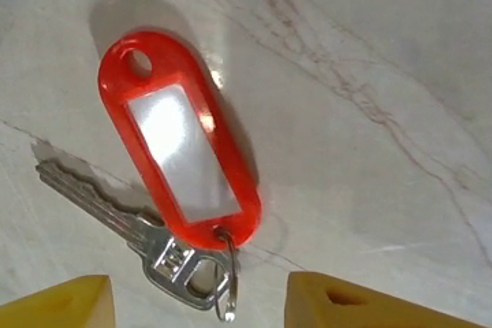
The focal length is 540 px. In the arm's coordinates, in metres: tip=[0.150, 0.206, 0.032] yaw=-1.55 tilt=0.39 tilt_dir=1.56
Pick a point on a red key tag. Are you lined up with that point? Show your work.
Red key tag: at (157, 93)
Spot straight below the gripper: (238, 225)
Error right in the picture ≈ -0.016 m
Error up in the picture ≈ 0.028 m
Picture right, in the arm's axes = (cos(yaw), sin(yaw)) = (cos(-1.55), sin(-1.55)) = (0.021, -1.000)
Picture up, in the arm's axes = (-sin(yaw), cos(yaw)) = (1.000, 0.021)
Move = error right × picture right + error up × picture up = -0.016 × (0.021, -1.000) + 0.028 × (1.000, 0.021) = (0.028, 0.017) m
Target = tip + move = (0.150, 0.206) + (0.028, 0.017) = (0.178, 0.223) m
Distance to move = √(0.028² + 0.017²) = 0.033 m
Lined up (within 0.02 m)? 0.033 ≥ 0.02, so no
